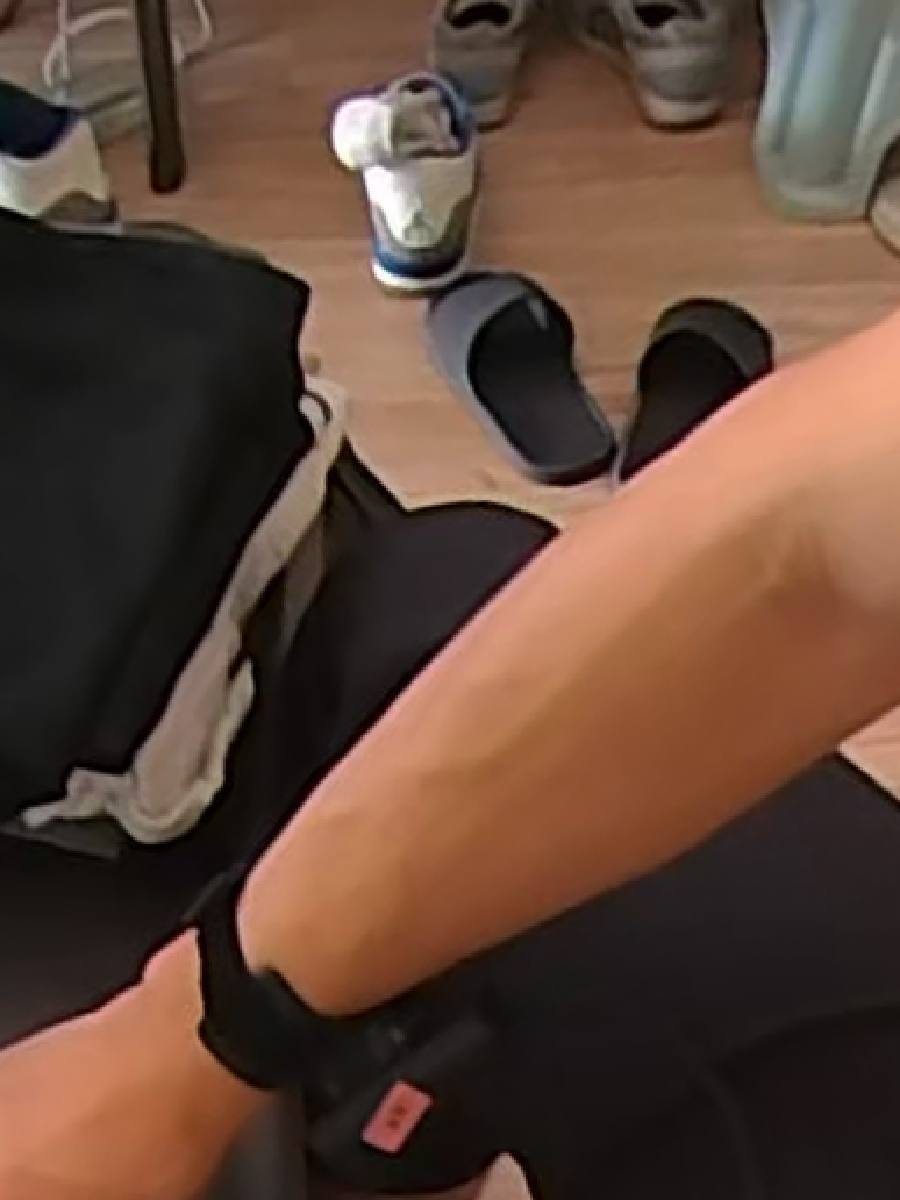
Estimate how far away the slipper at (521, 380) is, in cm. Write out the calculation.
Edge pixels: (457, 279), (605, 476)
True span parallel to the image plane ≈ 20.2 cm
Apparent span = √((605 - 457)² + (476 - 279)²) = 246 px
Focal length ≈ 1800 px
Depth = focal length · true span / apparent span = 1800 · 20.2 / 246 = 147.8 cm
